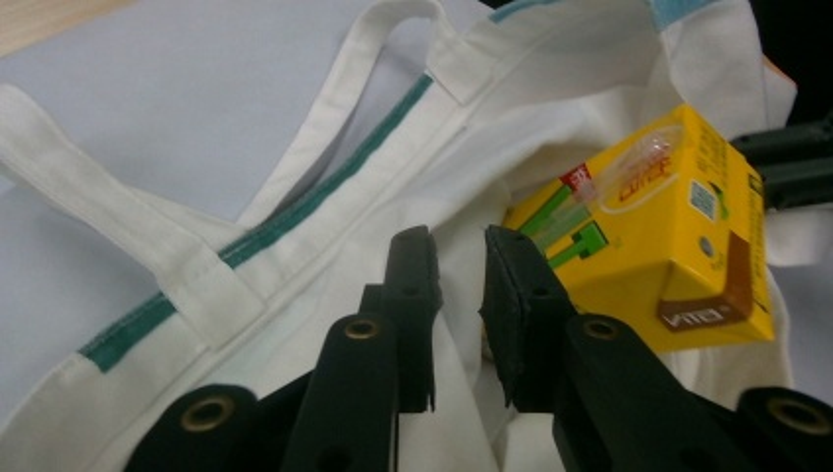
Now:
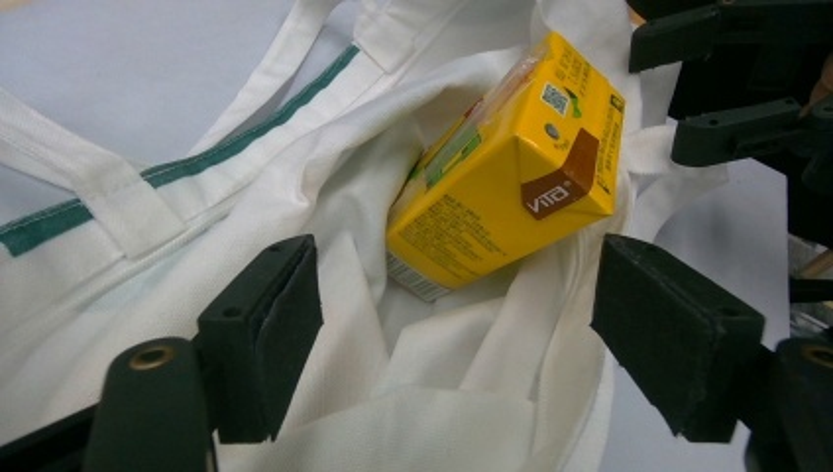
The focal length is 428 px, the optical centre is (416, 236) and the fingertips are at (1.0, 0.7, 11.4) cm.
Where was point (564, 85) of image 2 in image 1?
[708, 178]
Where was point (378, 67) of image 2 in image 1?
[452, 100]
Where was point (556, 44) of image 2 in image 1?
[692, 123]
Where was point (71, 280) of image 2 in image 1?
[159, 384]
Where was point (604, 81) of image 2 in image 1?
[740, 158]
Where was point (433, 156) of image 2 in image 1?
[527, 222]
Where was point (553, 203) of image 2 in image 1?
[699, 322]
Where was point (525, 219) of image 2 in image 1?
[656, 328]
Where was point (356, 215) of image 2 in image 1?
[449, 298]
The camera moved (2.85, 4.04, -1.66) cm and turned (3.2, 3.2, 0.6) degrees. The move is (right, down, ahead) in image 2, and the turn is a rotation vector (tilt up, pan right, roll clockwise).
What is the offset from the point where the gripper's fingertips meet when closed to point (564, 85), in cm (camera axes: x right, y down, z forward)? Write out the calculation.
Same point in image 1: (708, 178)
Lens distortion: small
With the camera's turn undone = (708, 178) rotated by (-3.2, -3.2, -0.6) degrees = (672, 201)
Shift in y = 201 - 85 = 116 px
Pixels from centre = 201 - 236 = -35 px
Depth = (focal length * move down - pixels from centre * move ahead) / shift = (428 * 4.04 - (-35) * (-1.66)) / 116 = (1729.12 - 58.1) / 116 = 1671.02 / 116 = 14.4 cm
Right of the camera = (x - centre x) * depth / focal length = (564 - 416) * 14.4 / 428 = 5.0 cm
Down from the camera = (y - centre y) * depth / focal length = (85 - 236) * 14.4 / 428 = -5.1 cm
Offset = (right, down, depth) - fingertips = (5.0, -5.1, 14.4) - (1.0, 0.7, 11.4) = (4.0, -5.8, 3.0) cm
Between the fingers? no
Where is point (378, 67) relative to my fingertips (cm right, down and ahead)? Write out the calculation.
Same point in image 1: (452, 100)
Lens distortion: small
With the camera's turn undone = (452, 100) rotated by (-3.2, -3.2, -0.6) degrees = (426, 126)
Shift in y = 126 - 67 = 59 px
Pixels from centre = 126 - 236 = -110 px
Depth = (focal length * move down - pixels from centre * move ahead) / shift = (428 * 4.04 - (-110) * (-1.66)) / 59 = (1729.12 - 182.6) / 59 = 1546.52 / 59 = 26.2 cm
Right of the camera = (x - centre x) * depth / focal length = (378 - 416) * 26.2 / 428 = -2.3 cm
Down from the camera = (y - centre y) * depth / focal length = (67 - 236) * 26.2 / 428 = -10.3 cm
Offset = (right, down, depth) - fingertips = (-2.3, -10.3, 26.2) - (1.0, 0.7, 11.4) = (-3.3, -11.0, 14.8) cm
Between the fingers? no
